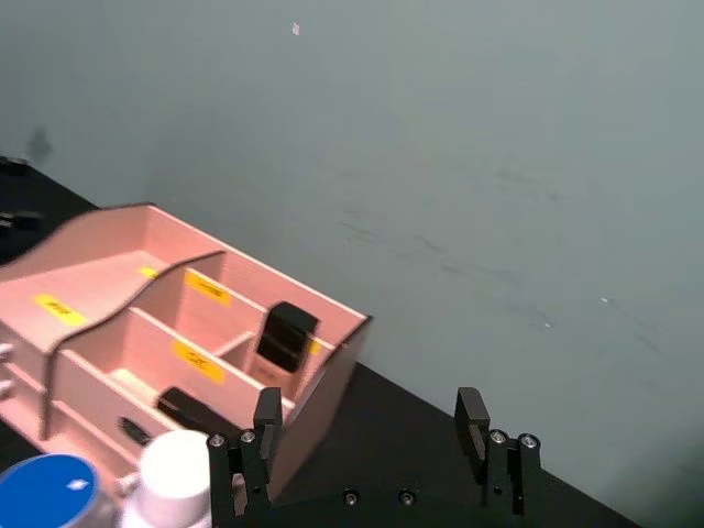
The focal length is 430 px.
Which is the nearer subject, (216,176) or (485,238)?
(485,238)

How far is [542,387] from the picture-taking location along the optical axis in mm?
495

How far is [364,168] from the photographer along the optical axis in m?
0.53

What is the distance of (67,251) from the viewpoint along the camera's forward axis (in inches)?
15.73

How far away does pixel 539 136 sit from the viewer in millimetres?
440

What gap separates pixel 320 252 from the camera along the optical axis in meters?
0.58

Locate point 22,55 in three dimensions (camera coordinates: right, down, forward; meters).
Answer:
(-0.574, -0.367, 0.755)

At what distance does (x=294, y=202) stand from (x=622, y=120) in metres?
0.38

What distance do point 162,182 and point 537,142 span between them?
542 mm

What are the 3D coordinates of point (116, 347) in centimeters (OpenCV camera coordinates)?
(-19.0, 6.7, 35.0)

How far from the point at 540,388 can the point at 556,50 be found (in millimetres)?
361

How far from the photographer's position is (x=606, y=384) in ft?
1.53

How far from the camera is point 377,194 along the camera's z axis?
0.53 m

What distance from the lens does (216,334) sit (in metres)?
0.40

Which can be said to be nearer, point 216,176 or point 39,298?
point 39,298

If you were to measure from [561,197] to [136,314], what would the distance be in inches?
16.36

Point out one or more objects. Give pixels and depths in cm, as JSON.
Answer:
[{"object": "box", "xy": [99, 237], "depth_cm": 42.6}]

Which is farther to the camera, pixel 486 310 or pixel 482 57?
pixel 486 310
